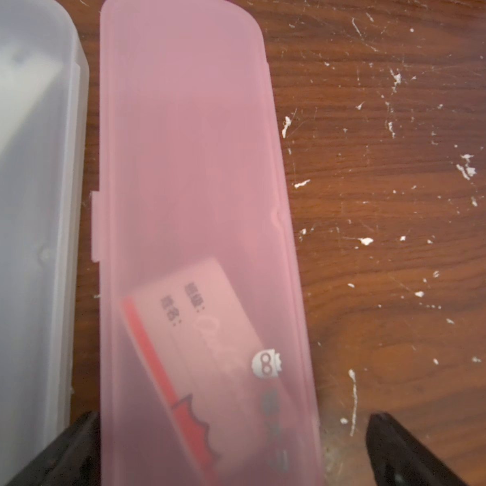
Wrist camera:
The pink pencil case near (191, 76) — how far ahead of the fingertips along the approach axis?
Roughly 0.087 m ahead of the tips.
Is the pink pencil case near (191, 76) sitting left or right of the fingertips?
Left!
